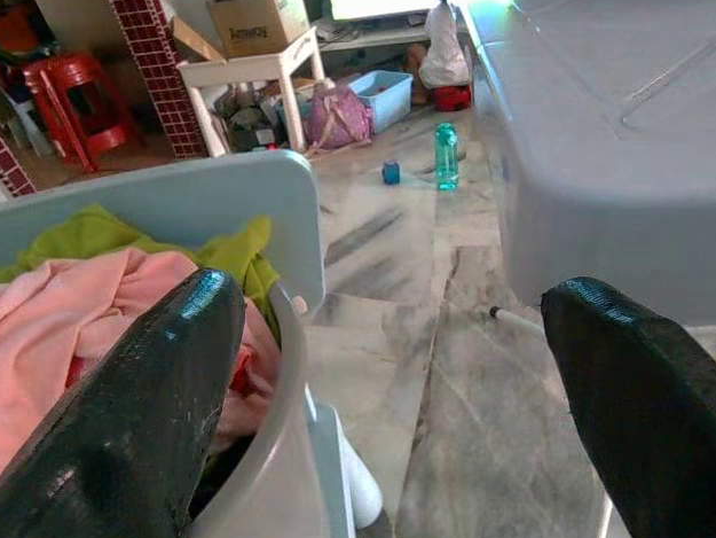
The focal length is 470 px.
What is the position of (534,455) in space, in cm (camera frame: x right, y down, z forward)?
(30.8, 32.5, 79.3)

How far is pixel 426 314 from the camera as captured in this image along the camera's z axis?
3.465ft

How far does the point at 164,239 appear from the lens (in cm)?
42.7

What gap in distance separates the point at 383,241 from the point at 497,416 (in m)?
0.592

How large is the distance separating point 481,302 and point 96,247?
0.863m

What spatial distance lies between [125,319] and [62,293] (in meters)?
0.042

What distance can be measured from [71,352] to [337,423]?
0.388 meters

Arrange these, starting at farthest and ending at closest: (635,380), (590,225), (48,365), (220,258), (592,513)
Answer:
(592,513) > (220,258) > (48,365) > (590,225) > (635,380)

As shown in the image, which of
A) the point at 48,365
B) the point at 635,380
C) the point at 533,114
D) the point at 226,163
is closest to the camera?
the point at 635,380

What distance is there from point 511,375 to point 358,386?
0.309 meters

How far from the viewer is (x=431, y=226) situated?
1307 mm

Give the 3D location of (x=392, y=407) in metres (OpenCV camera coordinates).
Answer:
(0.069, 0.273, 0.900)

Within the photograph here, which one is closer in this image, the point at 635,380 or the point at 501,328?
the point at 635,380

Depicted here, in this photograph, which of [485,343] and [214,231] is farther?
[485,343]

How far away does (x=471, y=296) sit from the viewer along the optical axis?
1078 mm

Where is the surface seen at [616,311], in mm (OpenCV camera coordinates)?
(45, 7, 80)

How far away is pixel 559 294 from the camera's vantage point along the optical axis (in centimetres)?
9.7

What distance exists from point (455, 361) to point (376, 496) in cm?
32.1

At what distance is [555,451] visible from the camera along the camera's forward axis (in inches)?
31.27

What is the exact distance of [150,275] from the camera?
316mm

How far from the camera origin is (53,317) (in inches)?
10.30

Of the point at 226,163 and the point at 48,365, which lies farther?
the point at 226,163

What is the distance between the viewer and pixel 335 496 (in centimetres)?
49.5
